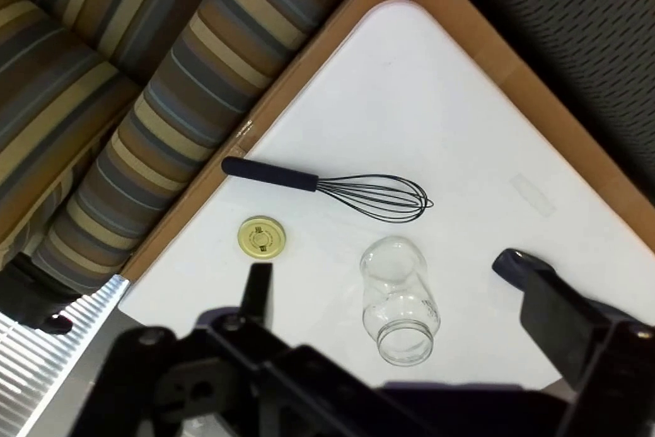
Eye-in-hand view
The width across the jar works out to 8.3 centimeters.
